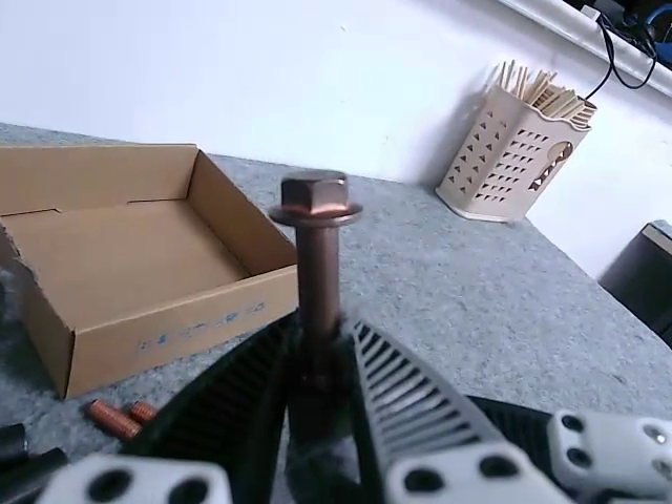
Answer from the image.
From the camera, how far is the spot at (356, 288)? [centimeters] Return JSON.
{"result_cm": 39}
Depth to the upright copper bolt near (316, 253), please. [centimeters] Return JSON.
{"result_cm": 11}
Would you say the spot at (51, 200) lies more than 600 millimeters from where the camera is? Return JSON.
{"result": false}
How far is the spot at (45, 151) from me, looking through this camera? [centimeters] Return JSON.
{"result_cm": 31}
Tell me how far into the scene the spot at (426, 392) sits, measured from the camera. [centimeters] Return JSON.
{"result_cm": 9}
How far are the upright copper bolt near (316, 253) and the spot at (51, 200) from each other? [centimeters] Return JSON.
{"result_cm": 29}
